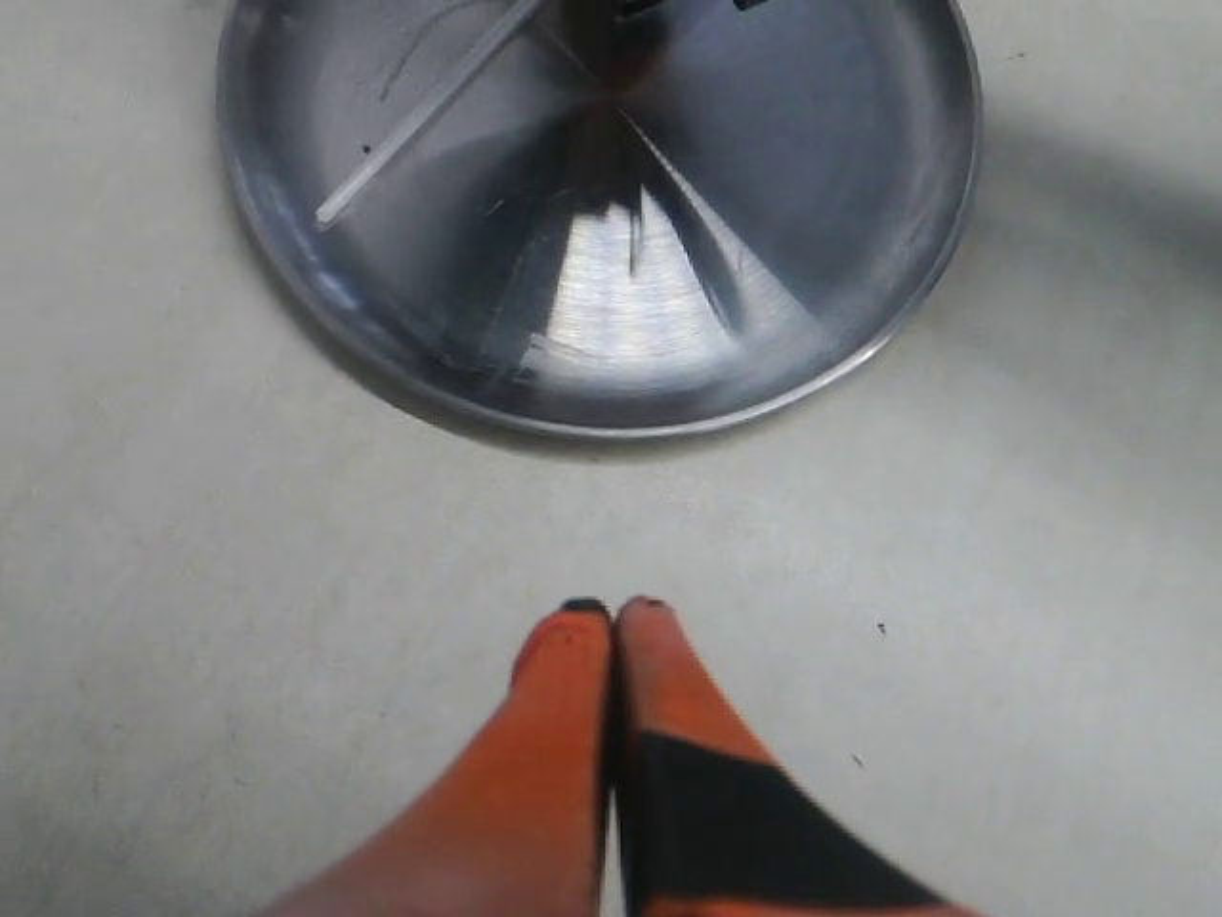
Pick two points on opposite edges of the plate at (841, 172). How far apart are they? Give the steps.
Actual size ≈ 24.0 cm
Edges: (241, 220), (963, 220)
Size in the image = 963 − 241 = 722 px
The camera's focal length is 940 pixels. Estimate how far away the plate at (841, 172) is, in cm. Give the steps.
Depth = focal length × actual size / size in the image = 940 × 24.0 / 722 = 31.2 cm
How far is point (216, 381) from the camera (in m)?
0.295
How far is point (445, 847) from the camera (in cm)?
6.6
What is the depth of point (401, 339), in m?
0.296
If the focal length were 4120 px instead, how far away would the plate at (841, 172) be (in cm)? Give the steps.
Depth = focal length × actual size / size in the image = 4120 × 24.0 / 722 = 137.0 cm
